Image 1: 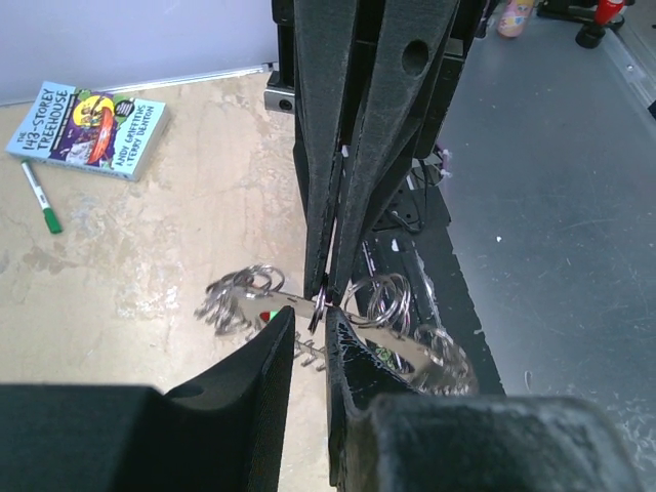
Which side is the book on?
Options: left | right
left
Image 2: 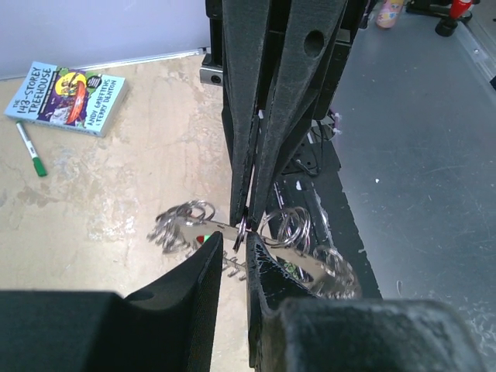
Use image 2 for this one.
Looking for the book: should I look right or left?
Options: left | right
left
